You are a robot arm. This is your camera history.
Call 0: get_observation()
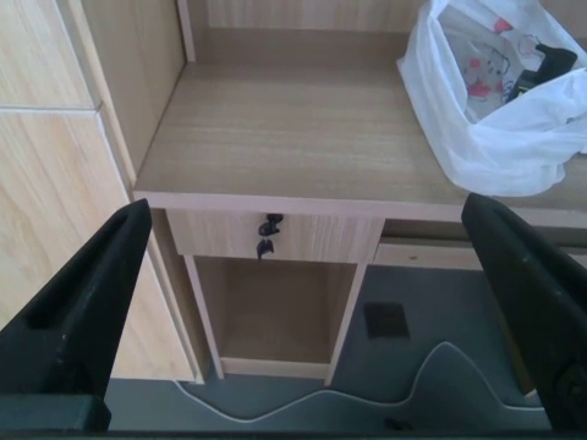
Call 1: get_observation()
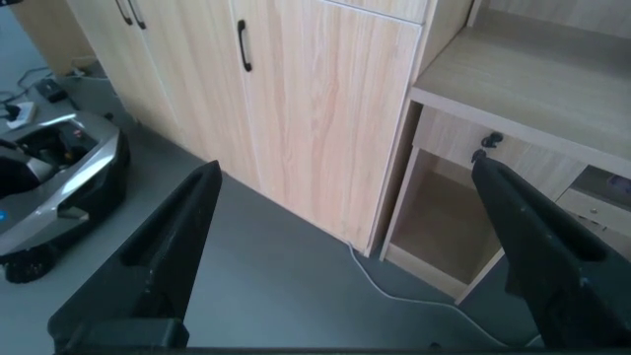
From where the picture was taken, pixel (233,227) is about 1119 mm away.
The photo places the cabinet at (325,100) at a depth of 689 mm.
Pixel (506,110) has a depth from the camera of 527 mm.
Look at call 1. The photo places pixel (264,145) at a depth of 916 mm.
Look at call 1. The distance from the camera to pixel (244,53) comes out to 713 mm.
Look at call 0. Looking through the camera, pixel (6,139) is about 390 mm away.
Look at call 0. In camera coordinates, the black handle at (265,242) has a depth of 498 mm.
